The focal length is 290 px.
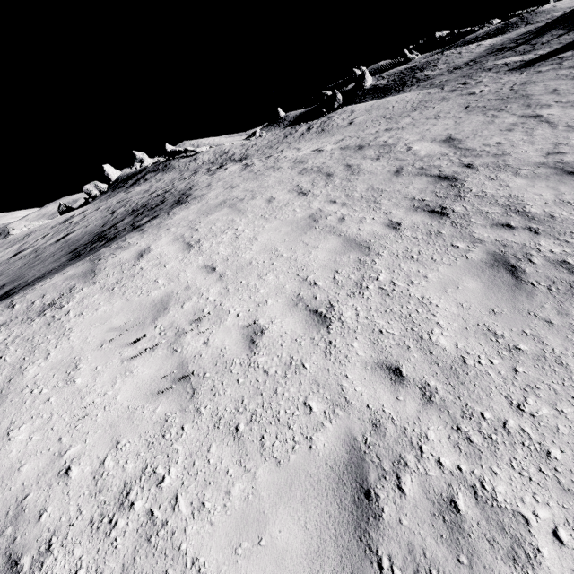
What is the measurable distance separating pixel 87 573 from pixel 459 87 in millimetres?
28449

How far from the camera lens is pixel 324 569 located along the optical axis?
2.29 meters

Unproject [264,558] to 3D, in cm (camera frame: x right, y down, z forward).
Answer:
(-19, 226, 239)

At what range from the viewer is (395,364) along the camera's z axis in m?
3.59

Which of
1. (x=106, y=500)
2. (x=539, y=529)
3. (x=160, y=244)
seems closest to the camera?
(x=539, y=529)

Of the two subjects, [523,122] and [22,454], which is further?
[523,122]

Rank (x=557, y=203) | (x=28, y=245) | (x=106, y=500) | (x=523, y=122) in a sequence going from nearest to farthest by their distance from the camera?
(x=106, y=500), (x=557, y=203), (x=523, y=122), (x=28, y=245)

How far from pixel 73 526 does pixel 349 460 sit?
2702mm

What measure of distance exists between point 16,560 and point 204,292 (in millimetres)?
3867

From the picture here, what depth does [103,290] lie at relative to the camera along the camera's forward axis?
5887mm

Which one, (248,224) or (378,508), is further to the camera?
(248,224)

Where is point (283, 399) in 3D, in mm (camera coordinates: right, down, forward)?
(-38, 1369, 3490)

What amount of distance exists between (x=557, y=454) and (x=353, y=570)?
6.95 ft

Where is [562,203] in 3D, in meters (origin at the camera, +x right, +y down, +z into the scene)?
(5.46, -1.66, 5.68)

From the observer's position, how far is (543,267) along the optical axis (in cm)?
442

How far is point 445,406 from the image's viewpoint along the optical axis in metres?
3.12

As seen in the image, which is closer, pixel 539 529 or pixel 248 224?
pixel 539 529

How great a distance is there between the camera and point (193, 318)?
4969mm

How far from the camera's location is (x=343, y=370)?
3.66 meters

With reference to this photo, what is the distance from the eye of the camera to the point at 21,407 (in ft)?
12.6

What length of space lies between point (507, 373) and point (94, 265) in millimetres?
8019

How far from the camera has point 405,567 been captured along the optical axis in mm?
2232

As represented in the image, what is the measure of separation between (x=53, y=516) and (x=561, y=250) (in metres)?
7.53
